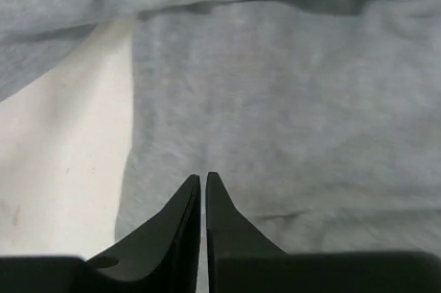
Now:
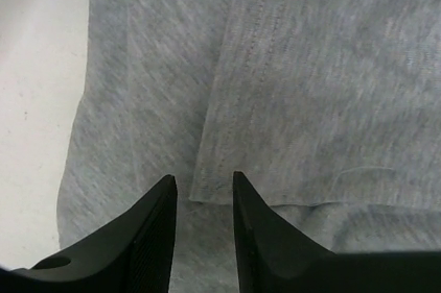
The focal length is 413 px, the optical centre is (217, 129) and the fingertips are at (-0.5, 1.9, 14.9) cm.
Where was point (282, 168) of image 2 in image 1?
[266, 188]
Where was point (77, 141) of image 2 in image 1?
[127, 183]
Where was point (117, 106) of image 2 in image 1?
[152, 154]
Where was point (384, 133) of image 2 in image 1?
[336, 155]
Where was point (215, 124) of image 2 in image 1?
[214, 158]
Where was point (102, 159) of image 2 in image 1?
[143, 193]
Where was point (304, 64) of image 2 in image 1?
[272, 111]
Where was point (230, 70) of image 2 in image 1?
[220, 120]
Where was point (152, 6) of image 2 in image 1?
[170, 83]
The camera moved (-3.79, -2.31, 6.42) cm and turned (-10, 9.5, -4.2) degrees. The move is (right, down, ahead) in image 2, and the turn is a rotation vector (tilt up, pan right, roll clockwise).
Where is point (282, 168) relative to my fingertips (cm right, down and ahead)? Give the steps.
Same point in image 1: (266, 188)
Lens distortion: small
With the camera's turn undone = (266, 188) rotated by (10, -9.5, 4.2) degrees = (195, 116)
Disparity in x = 195 - 282 = -87 px
Pixels from centre = 195 - 217 = -22 px
Depth = (focal length * move right - pixels from centre * move ahead) / disparity = (413 * (-3.79) - (-22) * 6.42) / (-87) = (-1565.27 - (-141.24)) / (-87) = -1424.03 / (-87) = 16.4 cm
Right of the camera = (x - centre x) * depth / focal length = (282 - 217) * 16.4 / 413 = 2.6 cm
Down from the camera = (y - centre y) * depth / focal length = (168 - 129) * 16.4 / 413 = 1.5 cm
From the fingertips = (right, down, depth) - fingertips = (2.6, 1.5, 16.4) - (-0.5, 1.9, 14.9) = (3.1, -0.4, 1.5) cm
If I closed now, would that point be between the fingertips? maybe
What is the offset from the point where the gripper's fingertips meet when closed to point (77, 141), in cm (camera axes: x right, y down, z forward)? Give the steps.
Same point in image 1: (127, 183)
Lens distortion: small
With the camera's turn undone = (127, 183) rotated by (10, -9.5, 4.2) degrees = (51, 102)
Disparity in y = 102 - 141 = -39 px
Pixels from centre = 102 - 129 = -27 px
Depth = (focal length * move down - pixels from centre * move ahead) / disparity = (413 * (-2.31) - (-27) * 6.42) / (-39) = (-954.03 - (-173.34)) / (-39) = -780.69 / (-39) = 20.0 cm
Right of the camera = (x - centre x) * depth / focal length = (77 - 217) * 20.0 / 413 = -6.8 cm
Down from the camera = (y - centre y) * depth / focal length = (141 - 129) * 20.0 / 413 = 0.6 cm
From the fingertips = (right, down, depth) - fingertips = (-6.8, 0.6, 20.0) - (-0.5, 1.9, 14.9) = (-6.3, -1.3, 5.1) cm
If I closed now, would that point be between the fingertips? no
